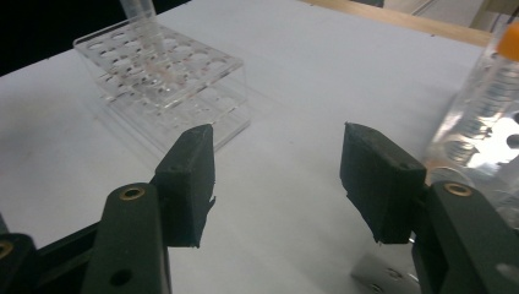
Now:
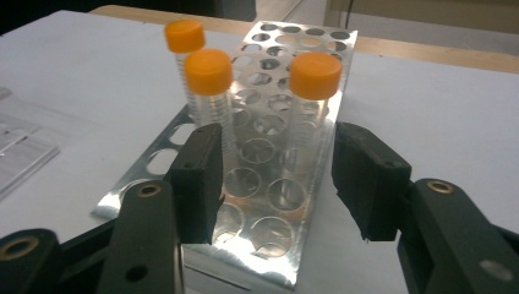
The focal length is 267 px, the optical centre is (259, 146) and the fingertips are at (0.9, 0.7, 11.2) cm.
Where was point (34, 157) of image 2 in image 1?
[230, 126]
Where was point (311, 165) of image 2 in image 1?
out of view
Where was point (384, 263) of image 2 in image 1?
out of view
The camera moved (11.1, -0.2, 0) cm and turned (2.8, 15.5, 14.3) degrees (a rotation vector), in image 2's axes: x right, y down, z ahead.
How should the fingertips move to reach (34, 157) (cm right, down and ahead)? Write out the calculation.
Match in image 1: (230, 126)
Lens distortion: small
With the camera's turn undone = (230, 126) rotated by (-2.8, -15.5, -14.3) degrees = (151, 156)
Disparity in x = 151 − 34 = 117 px
Pixels from centre = 151 − 259 = -108 px
Depth = (focal length × move right − pixels from centre × move ahead) / disparity = (267 × 11.1 − (-108) × 0) / 117 = (2963.7 − 0) / 117 = 2963.7 / 117 = 25.3 cm
Right of the camera ≈ -21.5 cm
Down from the camera ≈ 1.0 cm
Offset = (right, down, depth) − fingertips = (-21.5, 1.0, 25.3) − (0.9, 0.7, 11.2) = (-22.4, 0.3, 14.1) cm
Would closing now pinch that exact spot? no
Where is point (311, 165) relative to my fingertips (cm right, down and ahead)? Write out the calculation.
Match in image 1: out of view, so can't triangulate
Depth by eye ≈ 14.3 cm
Right of the camera = (x − centre x) × depth / focal length = (311 − 259) × 14.3 / 267 = 2.8 cm
Down from the camera = (y − centre y) × depth / focal length = (165 − 146) × 14.3 / 267 = 1.0 cm
Offset = (right, down, depth) − fingertips = (2.8, 1.0, 14.3) − (0.9, 0.7, 11.2) = (1.9, 0.3, 3.1) cm
Would closing now pinch that exact spot? no
